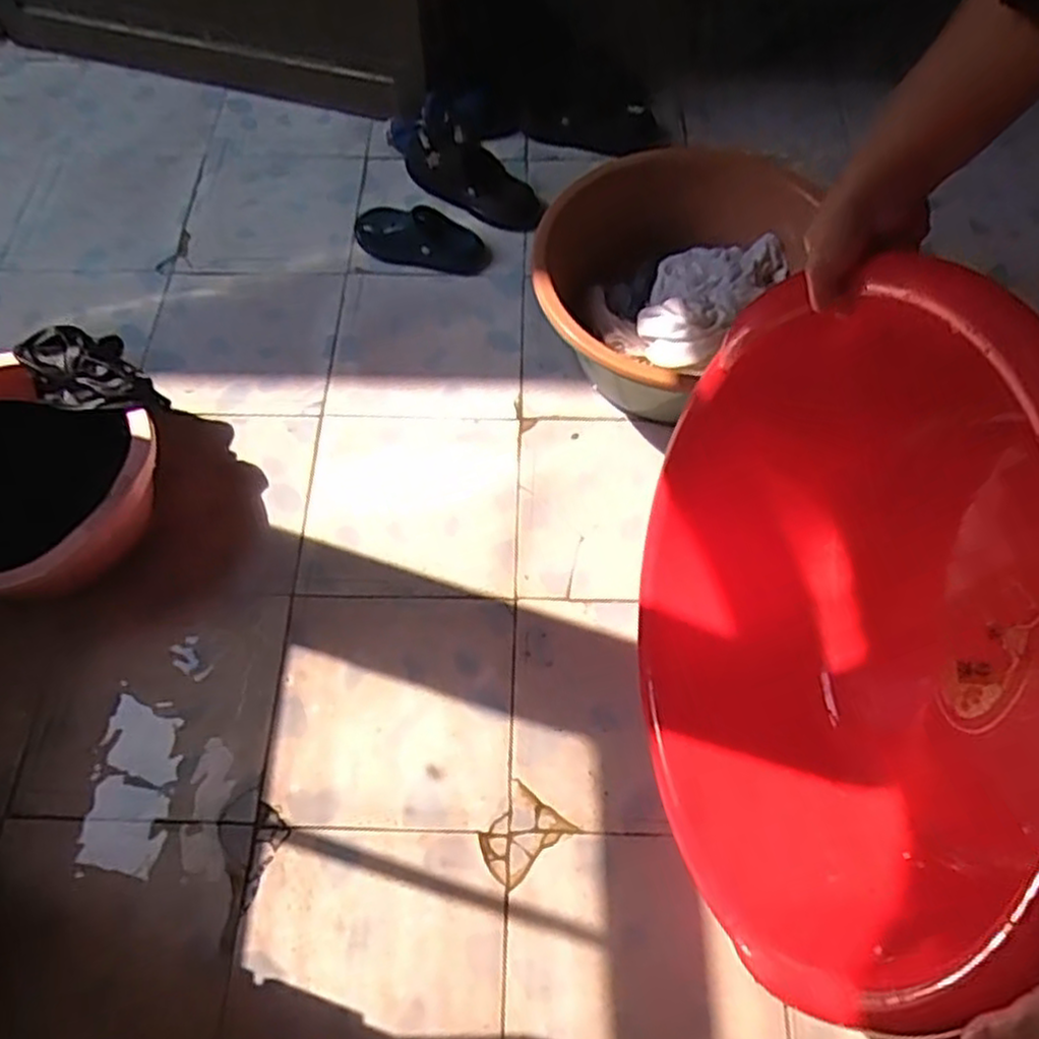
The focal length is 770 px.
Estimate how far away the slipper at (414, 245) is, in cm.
131.8
